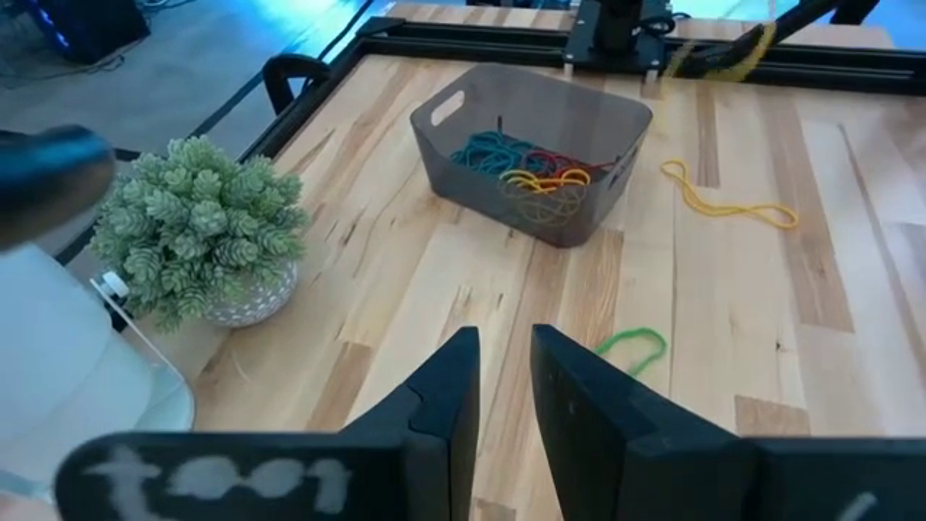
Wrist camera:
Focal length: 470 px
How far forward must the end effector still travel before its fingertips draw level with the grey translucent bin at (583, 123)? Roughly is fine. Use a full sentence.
The fingertips would draw level with the grey translucent bin at (583, 123) after a forward move of 40 centimetres.
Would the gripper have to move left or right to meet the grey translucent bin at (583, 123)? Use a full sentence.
Compared with the jaws, the grey translucent bin at (583, 123) is off to the right.
